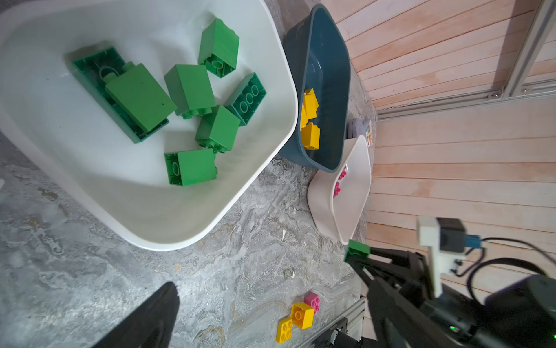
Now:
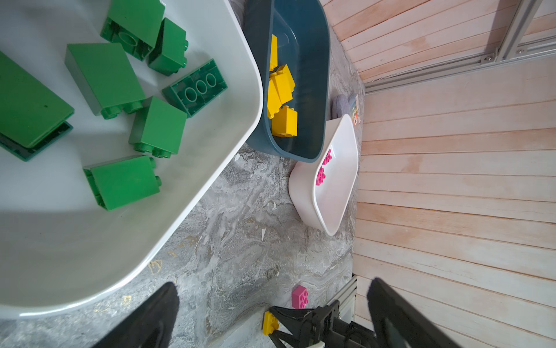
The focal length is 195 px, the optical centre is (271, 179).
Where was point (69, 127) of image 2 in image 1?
[167, 121]
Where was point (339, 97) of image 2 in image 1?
[355, 120]
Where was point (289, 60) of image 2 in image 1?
[314, 85]
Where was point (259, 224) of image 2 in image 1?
[280, 225]
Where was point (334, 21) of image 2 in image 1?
[352, 55]
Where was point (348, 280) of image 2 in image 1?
[356, 300]
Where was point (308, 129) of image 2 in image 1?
[327, 145]
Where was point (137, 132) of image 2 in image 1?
[202, 131]
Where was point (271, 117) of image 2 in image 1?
[300, 129]
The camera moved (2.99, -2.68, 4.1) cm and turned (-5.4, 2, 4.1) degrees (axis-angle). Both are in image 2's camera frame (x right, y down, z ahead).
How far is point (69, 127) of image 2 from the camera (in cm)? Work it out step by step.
In image 1: (167, 121)
Lens distortion: small
Corrected for the turn = (167, 121) rotated by (5.4, -2, -4.1) degrees = (150, 107)
Shift in x = 150 - 69 = 81 px
Pixels from centre = 150 - 271 = -121 px
Depth = (focal length · move right - pixels from centre · move ahead) / shift = (195 · 2.99 - (-121) · 4.1) / 81 = (583.05 - (-496.1)) / 81 = 1079.15 / 81 = 13.3 cm
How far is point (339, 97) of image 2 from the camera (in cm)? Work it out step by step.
In image 1: (355, 120)
Lens distortion: small, but non-square pixels can throw off triangulation
Depth ≈ 50.3 cm
